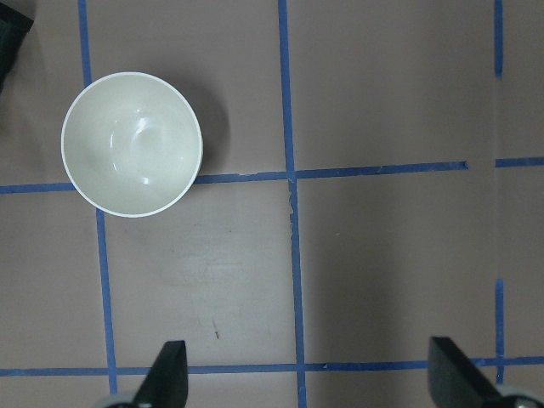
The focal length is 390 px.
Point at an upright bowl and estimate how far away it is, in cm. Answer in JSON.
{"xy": [132, 144], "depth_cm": 47.3}
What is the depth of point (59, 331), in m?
0.50
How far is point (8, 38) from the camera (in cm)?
44.8
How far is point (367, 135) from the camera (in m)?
0.46
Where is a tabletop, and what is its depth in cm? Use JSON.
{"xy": [392, 256], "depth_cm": 47.1}
